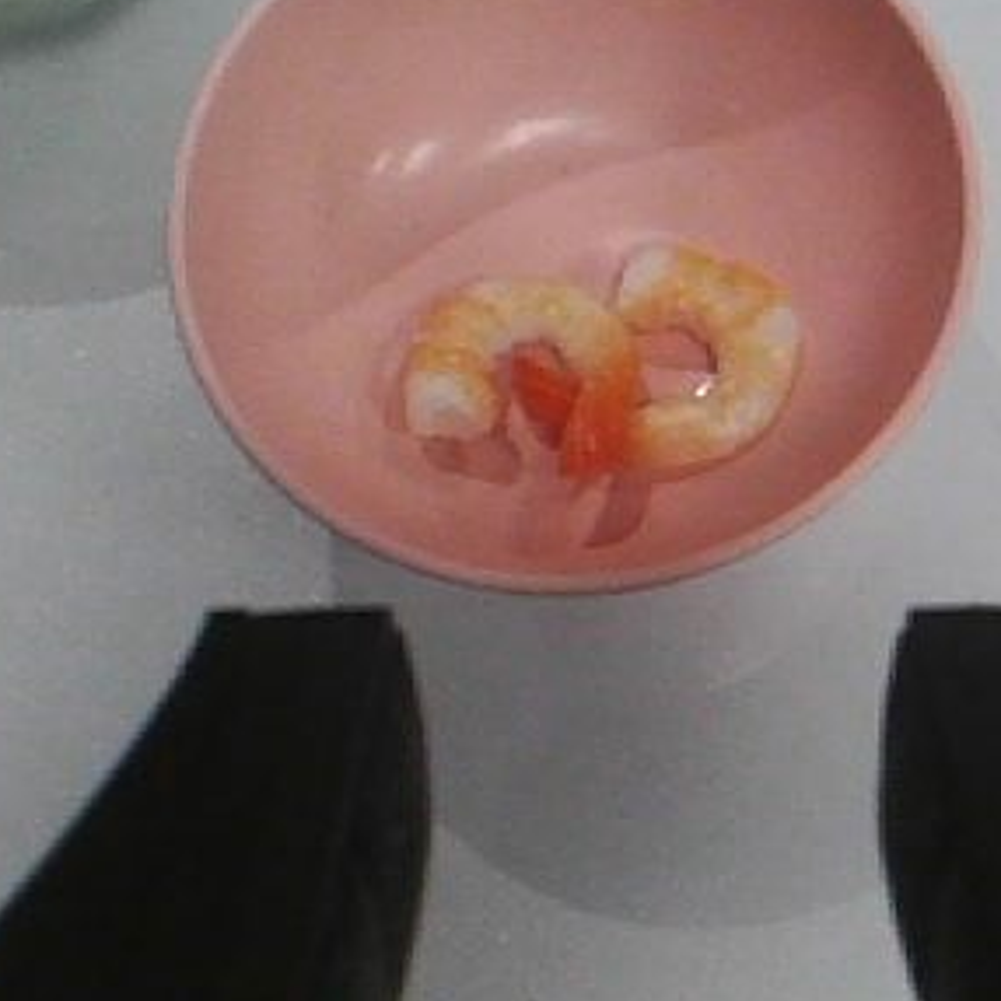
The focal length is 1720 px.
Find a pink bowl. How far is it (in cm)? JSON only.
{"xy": [540, 68], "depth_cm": 33.8}
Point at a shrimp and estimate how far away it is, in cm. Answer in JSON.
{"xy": [673, 288], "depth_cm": 32.7}
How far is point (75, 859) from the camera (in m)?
0.087
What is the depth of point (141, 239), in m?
0.354
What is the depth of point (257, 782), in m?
0.093
